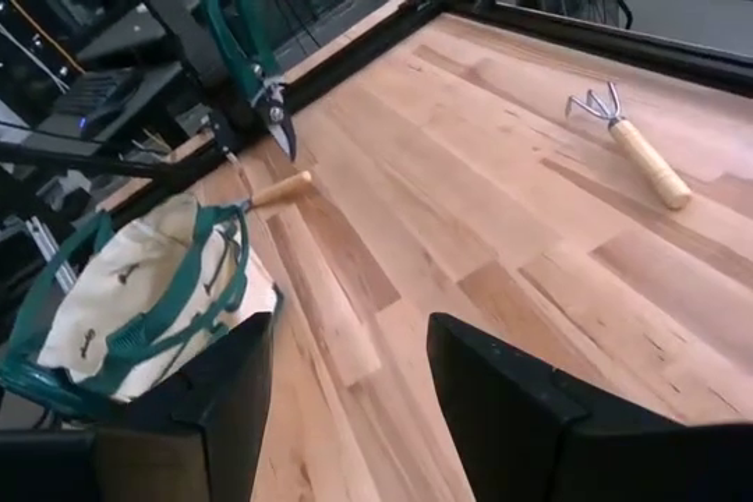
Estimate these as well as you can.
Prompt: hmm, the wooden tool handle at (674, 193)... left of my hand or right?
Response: Easy: right.

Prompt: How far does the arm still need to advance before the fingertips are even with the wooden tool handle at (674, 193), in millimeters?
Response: About 223 mm along the axis.

